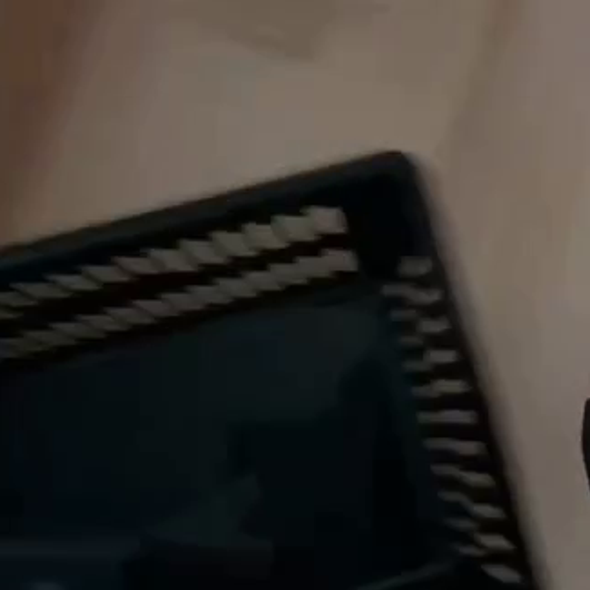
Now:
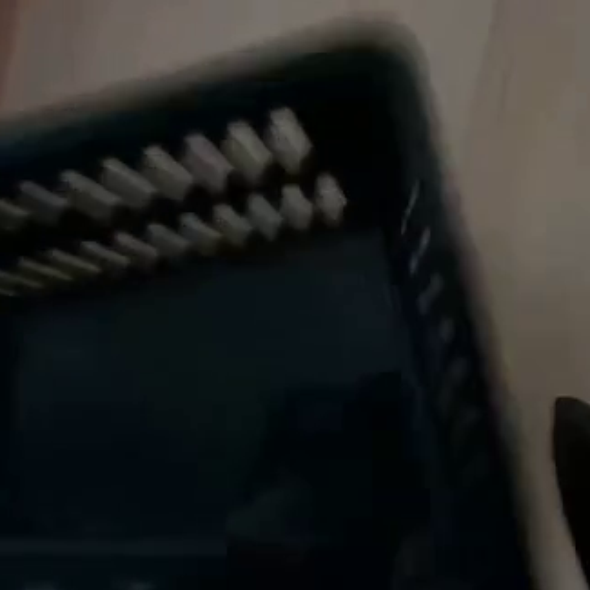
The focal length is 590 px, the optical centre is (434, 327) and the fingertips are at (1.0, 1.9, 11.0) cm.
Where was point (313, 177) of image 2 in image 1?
[324, 248]
